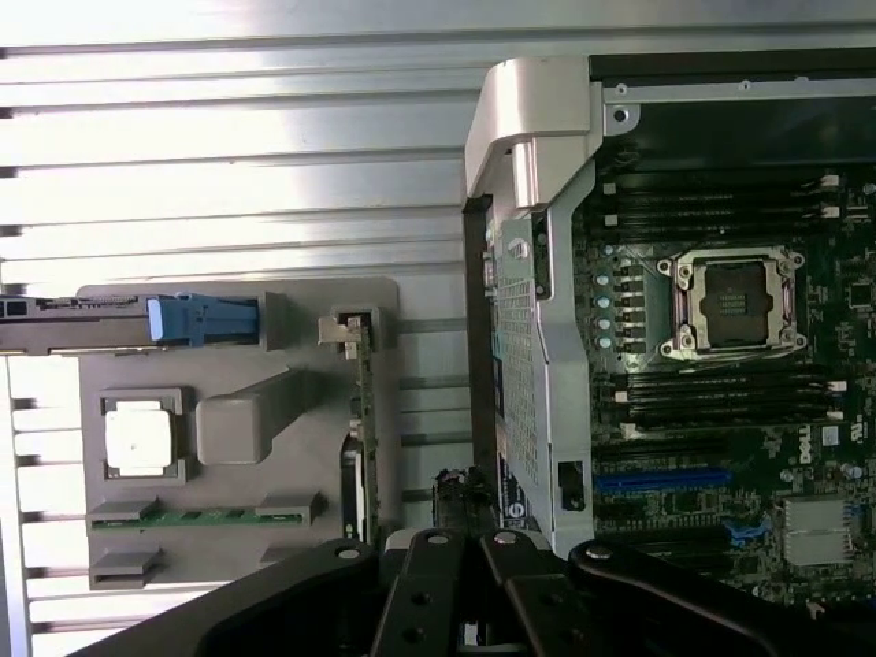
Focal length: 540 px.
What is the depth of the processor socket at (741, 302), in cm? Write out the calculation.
Real span ≈ 8.3 cm
Edge pixels: (674, 304), (795, 302)
Span in the image = √((795 - 674)² + (304 - 302)²) = 121 px
Distance = focal length · real span / span in the image = 540 · 8.3 / 121 = 37.0 cm
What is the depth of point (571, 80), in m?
0.206
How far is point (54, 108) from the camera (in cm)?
36.9
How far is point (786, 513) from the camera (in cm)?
36.5
